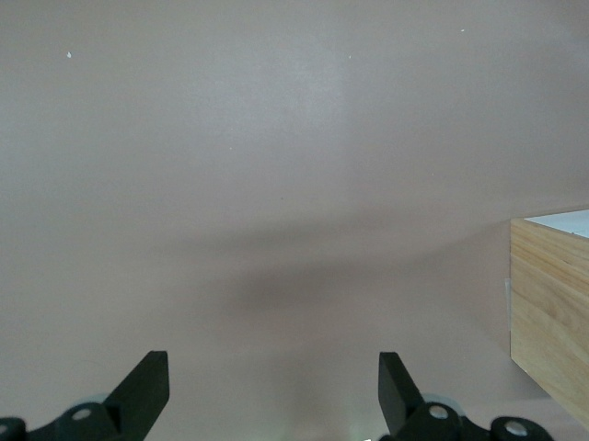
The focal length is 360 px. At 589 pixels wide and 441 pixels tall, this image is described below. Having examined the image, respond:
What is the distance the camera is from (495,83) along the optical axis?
0.524 metres

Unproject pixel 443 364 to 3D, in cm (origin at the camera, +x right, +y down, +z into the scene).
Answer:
(25.6, 24.6, 62.3)

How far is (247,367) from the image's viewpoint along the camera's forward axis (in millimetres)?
618

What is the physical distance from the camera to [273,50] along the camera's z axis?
0.511 meters

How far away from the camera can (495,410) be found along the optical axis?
645mm

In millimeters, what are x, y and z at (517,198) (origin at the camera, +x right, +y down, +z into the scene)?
(350, -41, 562)

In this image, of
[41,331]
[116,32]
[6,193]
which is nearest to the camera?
[116,32]

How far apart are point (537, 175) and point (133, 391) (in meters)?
0.627

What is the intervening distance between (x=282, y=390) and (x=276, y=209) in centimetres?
32.5

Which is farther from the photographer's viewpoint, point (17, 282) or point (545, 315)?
point (17, 282)

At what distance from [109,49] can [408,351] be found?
669mm

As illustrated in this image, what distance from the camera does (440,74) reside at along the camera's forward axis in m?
0.521

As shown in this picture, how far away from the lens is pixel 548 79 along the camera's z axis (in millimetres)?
524

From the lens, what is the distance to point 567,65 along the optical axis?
520 mm

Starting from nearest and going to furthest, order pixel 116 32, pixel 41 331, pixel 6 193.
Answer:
pixel 116 32
pixel 6 193
pixel 41 331

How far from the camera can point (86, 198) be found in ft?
1.809

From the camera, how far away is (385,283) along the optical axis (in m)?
0.590

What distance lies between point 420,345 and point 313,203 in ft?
1.025

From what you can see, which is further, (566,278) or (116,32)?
(116,32)

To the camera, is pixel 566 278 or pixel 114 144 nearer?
pixel 566 278

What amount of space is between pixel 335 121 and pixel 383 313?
12.77 inches

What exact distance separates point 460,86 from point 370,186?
0.646ft

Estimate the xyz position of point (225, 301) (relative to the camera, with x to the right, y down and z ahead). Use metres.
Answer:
(-0.120, 0.128, 0.592)
